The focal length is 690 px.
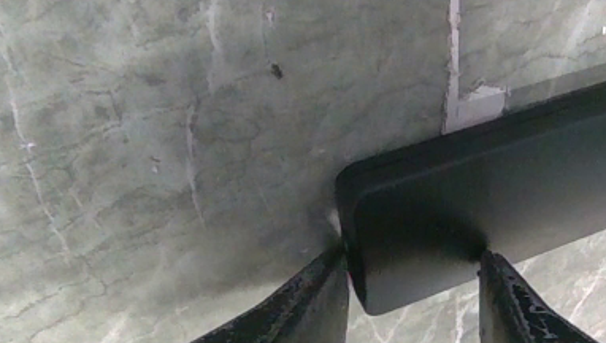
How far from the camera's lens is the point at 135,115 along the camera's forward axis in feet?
0.38

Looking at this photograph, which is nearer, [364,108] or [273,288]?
[364,108]

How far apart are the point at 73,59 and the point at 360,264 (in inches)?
2.51

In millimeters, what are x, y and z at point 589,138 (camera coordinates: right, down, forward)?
(60, -7, 135)

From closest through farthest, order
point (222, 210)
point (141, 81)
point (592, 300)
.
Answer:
point (141, 81) < point (222, 210) < point (592, 300)

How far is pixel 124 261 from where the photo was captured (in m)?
0.14

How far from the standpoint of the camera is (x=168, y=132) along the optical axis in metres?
0.12

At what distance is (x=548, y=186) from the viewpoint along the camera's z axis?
0.14m

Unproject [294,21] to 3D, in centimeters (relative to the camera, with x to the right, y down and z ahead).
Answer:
(-0.1, -2.4, 11.3)

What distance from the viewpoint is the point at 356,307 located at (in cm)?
16.5

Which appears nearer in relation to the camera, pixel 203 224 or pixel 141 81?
pixel 141 81

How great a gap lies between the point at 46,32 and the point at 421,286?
3.39 inches

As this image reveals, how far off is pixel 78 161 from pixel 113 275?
0.090 ft

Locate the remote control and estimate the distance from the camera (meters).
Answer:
[595, 156], 0.139 meters

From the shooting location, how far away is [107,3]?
0.10 metres

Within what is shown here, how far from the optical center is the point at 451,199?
13.4cm

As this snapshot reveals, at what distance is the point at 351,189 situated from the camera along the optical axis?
0.13 meters
